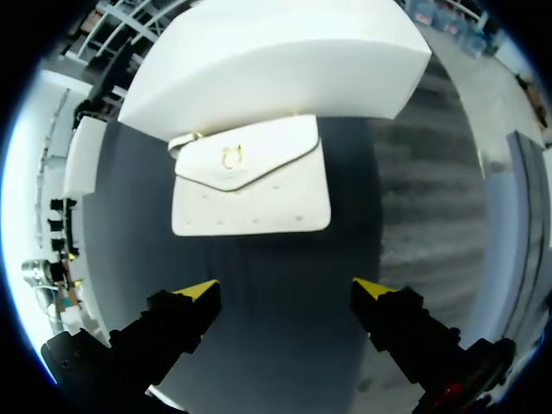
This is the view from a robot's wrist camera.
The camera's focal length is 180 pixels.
| Euclidean distance the bag at <251, 185> to the surface at <364, 199> | 0.139 m. |
| the surface at <364, 199> vs the surface at <291, 189> closest | The surface at <291, 189>. |
| nearer to lens (the bag at <251, 185> / the surface at <188, 123>) | The bag at <251, 185>. |
| the surface at <317, 200> depth estimate | 0.170 m. |
| camera range to the surface at <279, 194> | 0.178 m. |
| the surface at <414, 203> observed depth | 0.199 m. |
